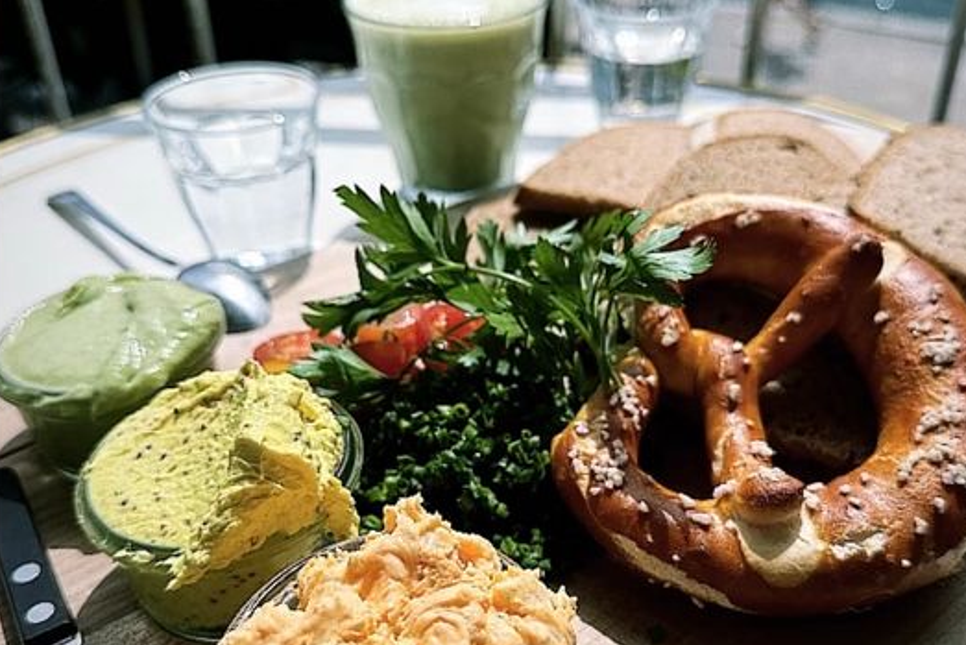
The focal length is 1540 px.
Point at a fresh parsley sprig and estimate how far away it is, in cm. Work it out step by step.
Location: (492, 370)
Opposite edges: (370, 529), (569, 222)
Size in pixels = √((569 - 370)² + (529 - 222)²) = 366 px
Real size ≈ 11.7 cm
Depth = focal length · real size / size in pixels = 1540 · 11.7 / 366 = 49.2 cm
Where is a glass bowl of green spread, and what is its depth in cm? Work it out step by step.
Location: (220, 492)
Opposite edges: (113, 559), (346, 414)
Size in pixels = √((346 - 113)² + (559 - 414)²) = 274 px
Real size ≈ 7.7 cm
Depth = focal length · real size / size in pixels = 1540 · 7.7 / 274 = 43.3 cm
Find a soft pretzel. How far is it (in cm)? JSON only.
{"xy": [756, 492], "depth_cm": 43.9}
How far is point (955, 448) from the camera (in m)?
0.460
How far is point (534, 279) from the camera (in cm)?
49.9
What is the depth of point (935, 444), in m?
0.463
